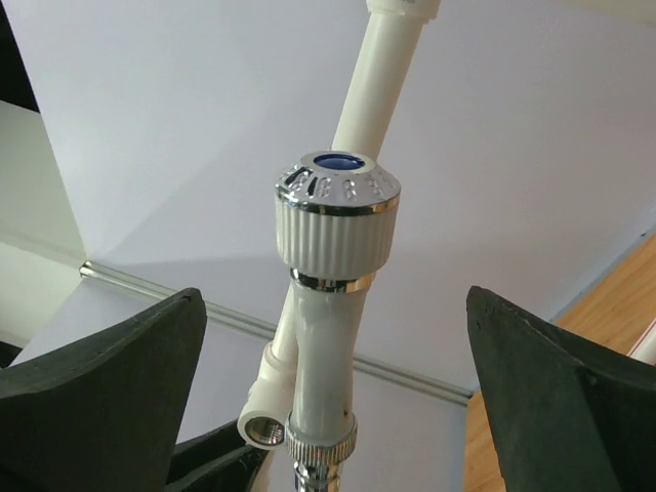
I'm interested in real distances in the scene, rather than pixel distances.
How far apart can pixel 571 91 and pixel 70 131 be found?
2.509 feet

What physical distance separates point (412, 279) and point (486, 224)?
0.179 meters

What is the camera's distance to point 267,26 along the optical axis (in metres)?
0.534

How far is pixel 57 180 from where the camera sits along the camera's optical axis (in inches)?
59.18

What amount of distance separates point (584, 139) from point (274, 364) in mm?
456

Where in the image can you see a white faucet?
(335, 231)

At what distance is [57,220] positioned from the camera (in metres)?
1.407

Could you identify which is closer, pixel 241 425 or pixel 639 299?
pixel 241 425

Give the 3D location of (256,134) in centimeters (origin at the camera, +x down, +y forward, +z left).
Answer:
(-16.5, 65.2, 10.5)

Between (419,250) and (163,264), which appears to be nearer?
(419,250)

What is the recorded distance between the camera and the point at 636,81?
46.0 cm

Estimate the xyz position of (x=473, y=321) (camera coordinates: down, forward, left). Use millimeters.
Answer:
(24, 140, -46)

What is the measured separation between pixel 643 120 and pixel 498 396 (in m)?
0.515

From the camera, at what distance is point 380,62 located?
0.212 meters

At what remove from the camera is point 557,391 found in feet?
0.283

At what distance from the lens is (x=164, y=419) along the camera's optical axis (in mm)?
116

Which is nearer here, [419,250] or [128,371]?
[128,371]

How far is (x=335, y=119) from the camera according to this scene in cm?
59.9
